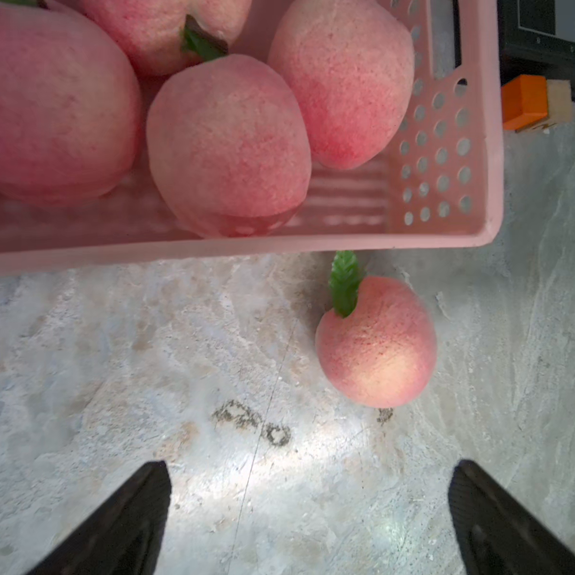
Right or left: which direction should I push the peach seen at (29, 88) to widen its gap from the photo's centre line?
Left.
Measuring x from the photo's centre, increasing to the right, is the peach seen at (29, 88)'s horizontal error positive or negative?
Negative.
